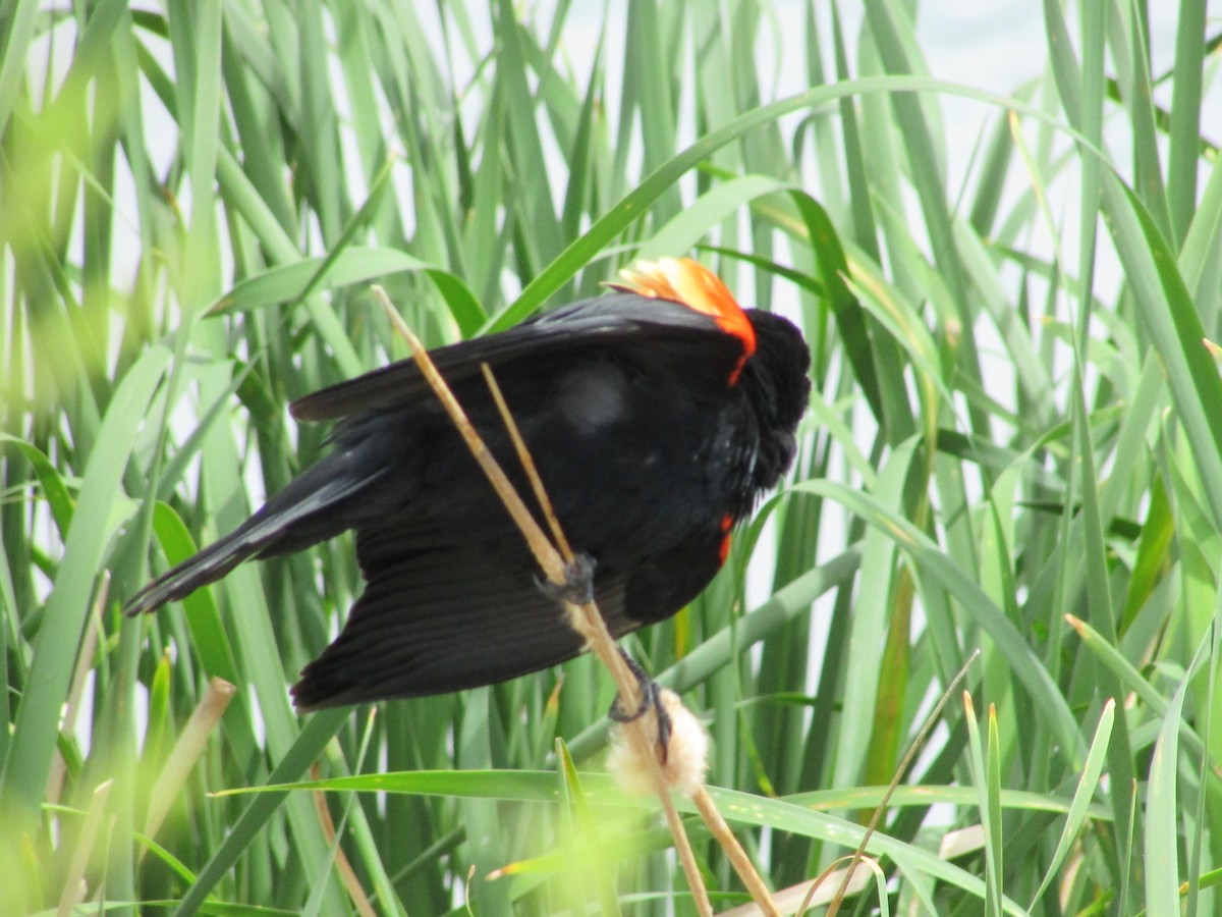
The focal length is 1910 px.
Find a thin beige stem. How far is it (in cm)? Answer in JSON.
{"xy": [530, 466], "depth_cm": 43.9}
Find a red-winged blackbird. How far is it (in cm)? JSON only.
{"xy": [603, 460], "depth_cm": 53.5}
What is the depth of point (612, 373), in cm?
53.9
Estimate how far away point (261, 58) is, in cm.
62.0
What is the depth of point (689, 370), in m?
0.540
